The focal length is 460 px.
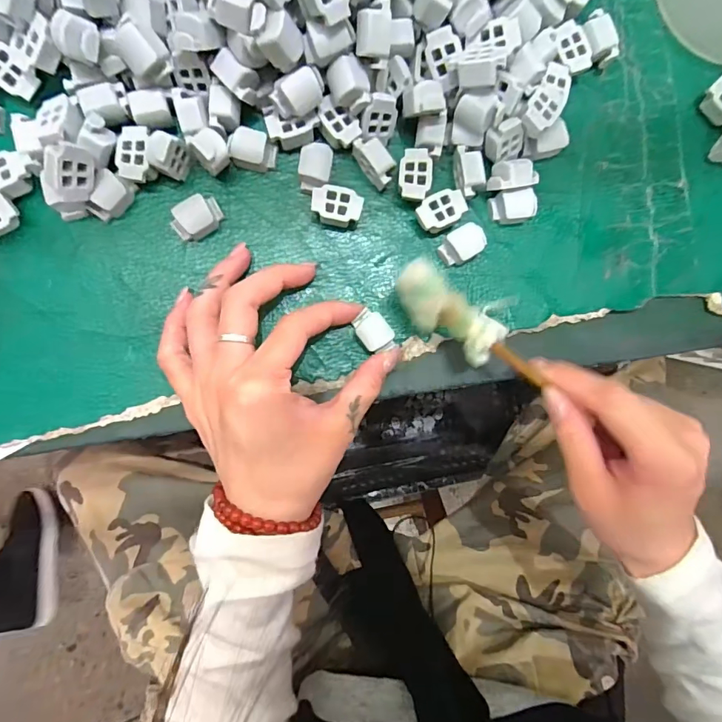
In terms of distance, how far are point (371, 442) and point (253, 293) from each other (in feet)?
2.783

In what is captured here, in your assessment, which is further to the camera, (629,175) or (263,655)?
(629,175)

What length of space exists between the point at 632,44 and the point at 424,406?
0.823m

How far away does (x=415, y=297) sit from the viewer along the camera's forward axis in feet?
0.742

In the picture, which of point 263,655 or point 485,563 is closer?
point 263,655

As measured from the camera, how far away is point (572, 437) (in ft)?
0.742

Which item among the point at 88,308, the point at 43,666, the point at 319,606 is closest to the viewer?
the point at 88,308

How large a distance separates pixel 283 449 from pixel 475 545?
323mm

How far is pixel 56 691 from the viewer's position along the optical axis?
41.34 inches

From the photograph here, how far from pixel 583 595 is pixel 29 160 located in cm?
54.5

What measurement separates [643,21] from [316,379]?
0.942 ft

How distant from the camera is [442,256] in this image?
0.262m

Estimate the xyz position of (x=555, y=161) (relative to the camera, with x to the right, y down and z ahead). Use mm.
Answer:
(115, -118, 269)

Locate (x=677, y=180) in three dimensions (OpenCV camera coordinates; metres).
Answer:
(0.192, -0.109, 0.273)

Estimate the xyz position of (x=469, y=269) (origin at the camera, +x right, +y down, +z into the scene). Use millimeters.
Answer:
(64, -53, 266)

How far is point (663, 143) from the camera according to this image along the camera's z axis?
27.1cm

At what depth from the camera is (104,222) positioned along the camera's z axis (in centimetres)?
25.4

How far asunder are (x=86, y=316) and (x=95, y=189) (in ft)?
0.220

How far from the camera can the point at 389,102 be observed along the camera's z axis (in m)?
0.242

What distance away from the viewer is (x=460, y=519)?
0.486 meters

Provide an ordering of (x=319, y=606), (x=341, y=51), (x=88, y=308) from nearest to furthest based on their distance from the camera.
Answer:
(x=341, y=51)
(x=88, y=308)
(x=319, y=606)

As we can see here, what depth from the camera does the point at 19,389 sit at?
0.846 feet
